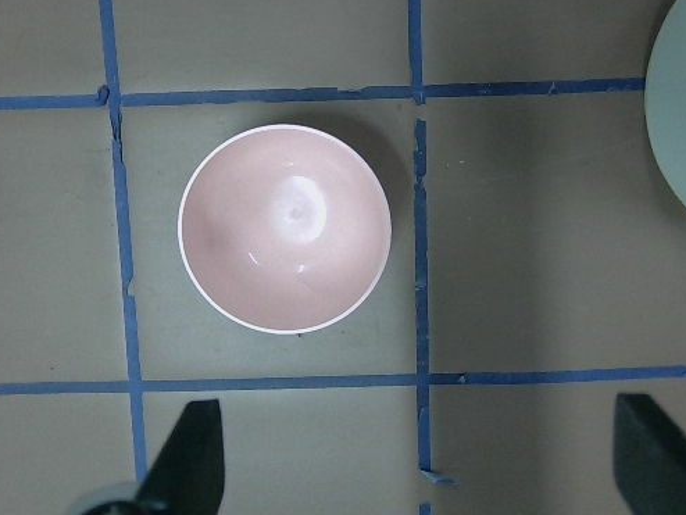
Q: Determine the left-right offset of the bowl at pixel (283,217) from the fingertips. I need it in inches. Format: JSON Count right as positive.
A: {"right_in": -3.1}
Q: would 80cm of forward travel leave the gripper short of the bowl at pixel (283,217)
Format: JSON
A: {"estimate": false}
